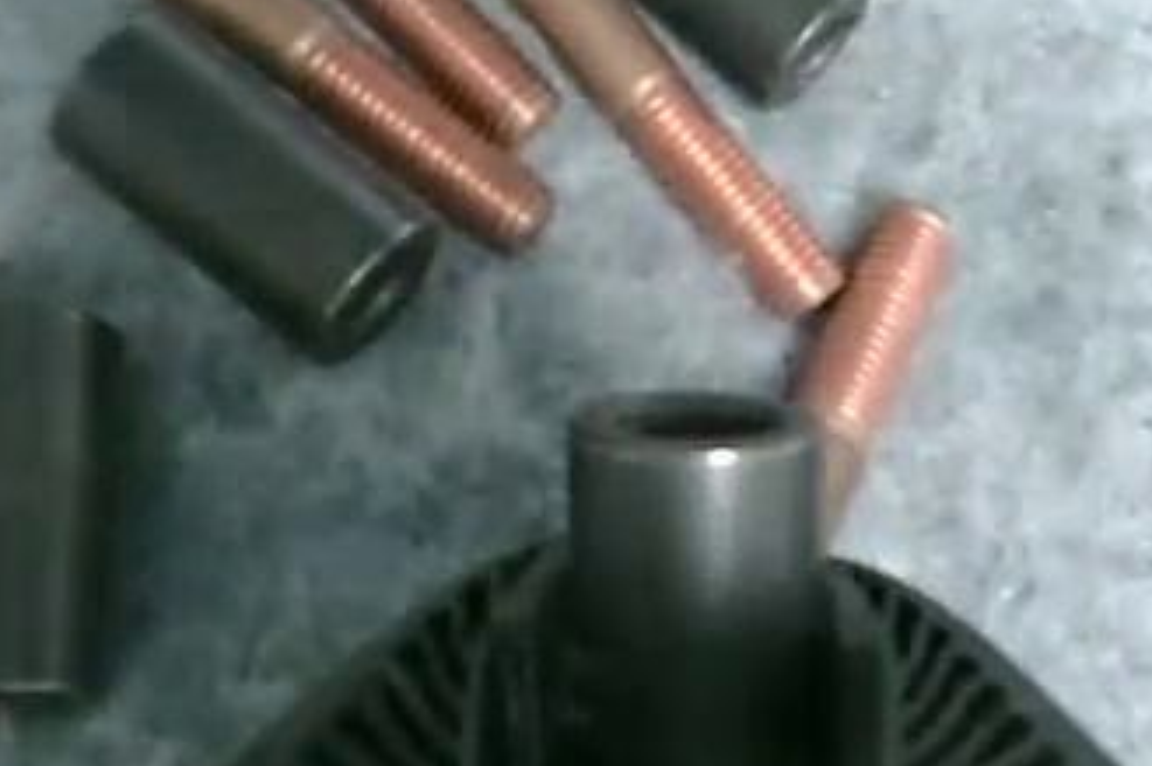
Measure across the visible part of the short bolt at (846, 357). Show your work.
Real span ≈ 1.0 cm
Endpoints: (807, 340), (900, 380)
Span in the image = √((900 - 807)² + (380 - 340)²) = 101 px
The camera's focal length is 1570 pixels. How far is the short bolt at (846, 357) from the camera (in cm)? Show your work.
Distance from the camera = focal length × real span / span in the image = 1570 × 1.0 / 101 = 15.5 cm
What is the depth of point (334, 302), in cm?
14.2
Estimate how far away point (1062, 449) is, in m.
0.167
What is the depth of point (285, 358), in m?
0.153
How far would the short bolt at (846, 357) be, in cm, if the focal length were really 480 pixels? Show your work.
Distance from the camera = focal length × real span / span in the image = 480 × 1.0 / 101 = 4.8 cm
